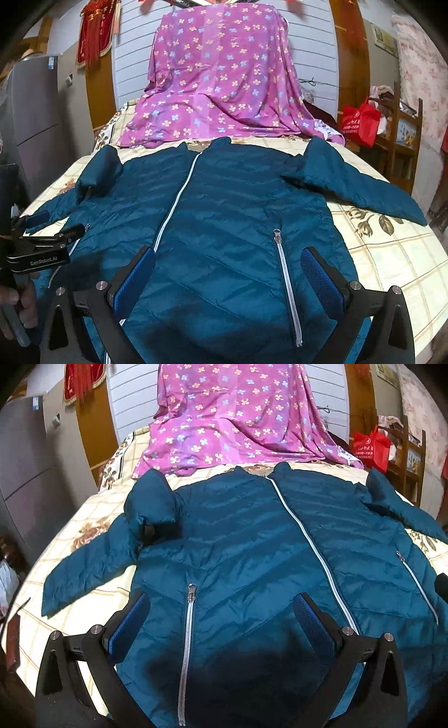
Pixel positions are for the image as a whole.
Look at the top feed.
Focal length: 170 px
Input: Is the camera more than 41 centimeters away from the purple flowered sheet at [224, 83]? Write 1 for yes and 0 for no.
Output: 1
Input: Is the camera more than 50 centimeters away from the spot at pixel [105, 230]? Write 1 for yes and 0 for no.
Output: 0
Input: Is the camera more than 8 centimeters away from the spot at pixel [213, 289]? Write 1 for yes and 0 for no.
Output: 1
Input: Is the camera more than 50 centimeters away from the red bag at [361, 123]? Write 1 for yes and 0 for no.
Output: 1
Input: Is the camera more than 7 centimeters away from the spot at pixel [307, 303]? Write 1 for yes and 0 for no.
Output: 1
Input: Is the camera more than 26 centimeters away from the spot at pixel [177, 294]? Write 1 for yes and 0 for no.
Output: 0
